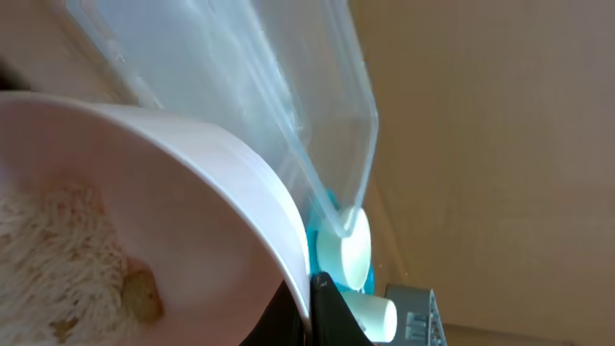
Prompt: Guess how far pixel (554, 326) is from the lens. [inches] Roughly is fine.
Response: 37 in

Prompt: Guess how far the bowl seen at (67, 259) is from the lens. [inches] Roughly is fine.
Response: 4 in

Prompt: Guess how far pixel (91, 27) is from the lens. [inches] Roughly is fine.
Response: 8 in

Prompt: Guess how far pixel (325, 104) is from the lens. [inches] Roughly is fine.
Response: 15 in

